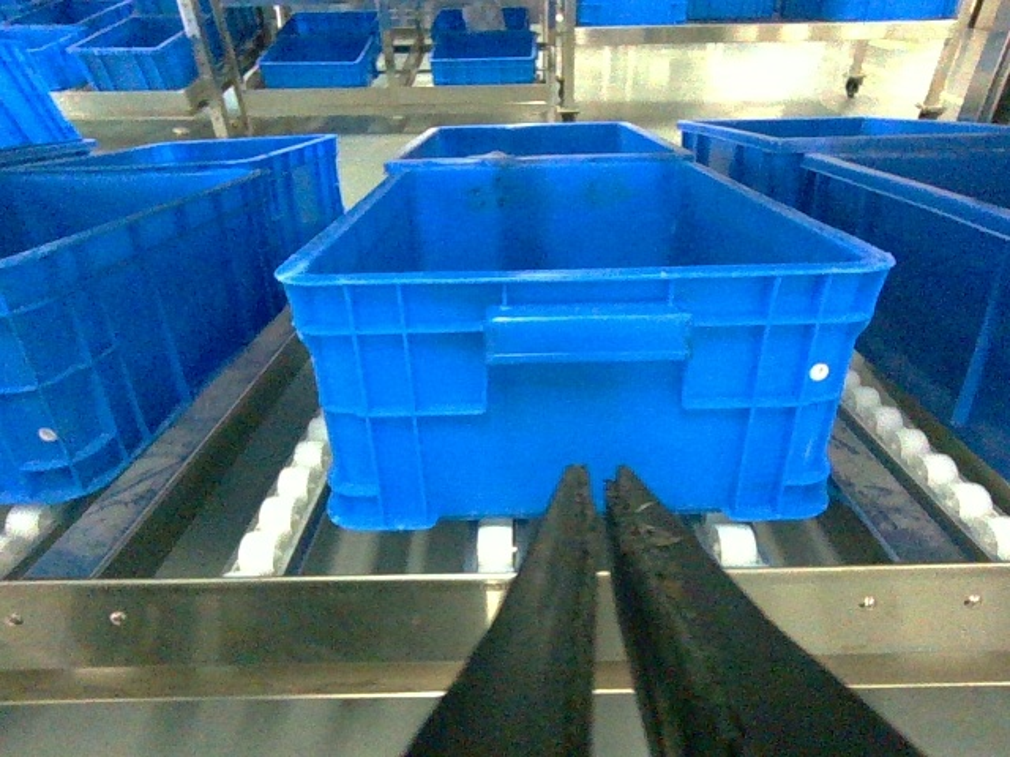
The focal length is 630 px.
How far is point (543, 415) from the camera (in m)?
0.354
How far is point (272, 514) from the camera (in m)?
0.430
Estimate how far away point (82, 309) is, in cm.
41.1
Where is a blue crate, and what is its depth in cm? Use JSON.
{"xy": [499, 338], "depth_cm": 31.7}
